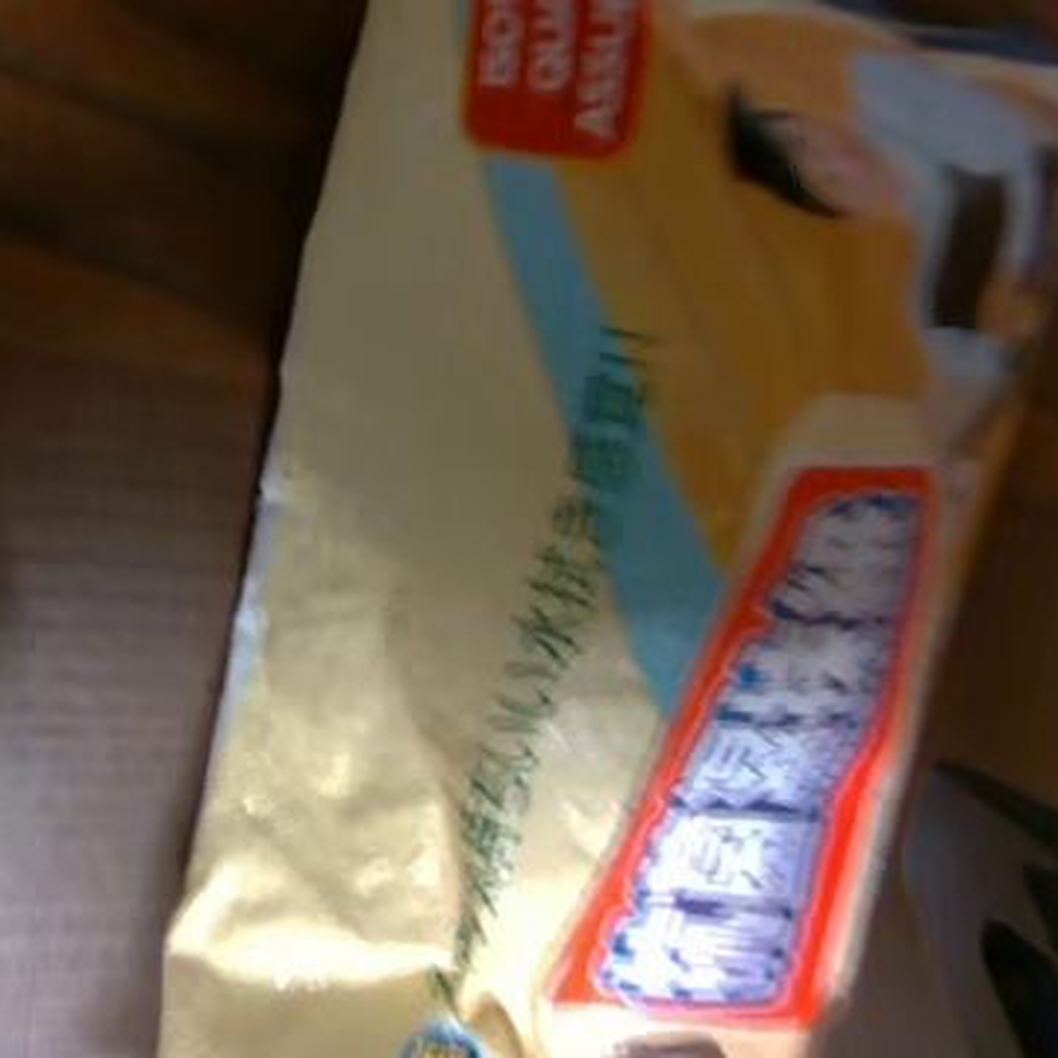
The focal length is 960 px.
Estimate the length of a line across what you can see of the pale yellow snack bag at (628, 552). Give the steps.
Physical size ~ 8.5 cm
Endpoints: (266, 479), (946, 617)
Apparent size = sqrt((946 - 266)**2 + (617 - 479)**2) = 694 px
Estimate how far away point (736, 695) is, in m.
0.108
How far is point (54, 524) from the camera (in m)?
0.125
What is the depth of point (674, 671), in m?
0.104
